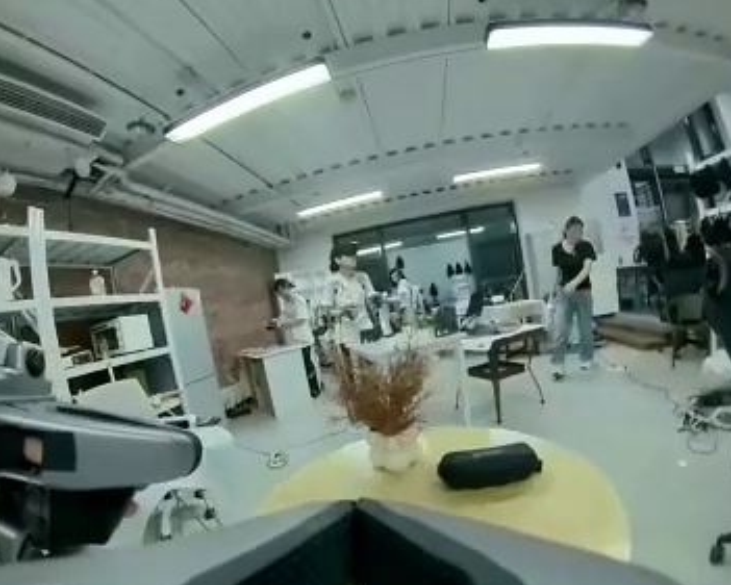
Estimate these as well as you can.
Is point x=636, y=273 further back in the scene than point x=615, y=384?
yes

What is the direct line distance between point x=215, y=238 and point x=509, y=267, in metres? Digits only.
4.37

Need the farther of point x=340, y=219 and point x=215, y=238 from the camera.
point x=340, y=219

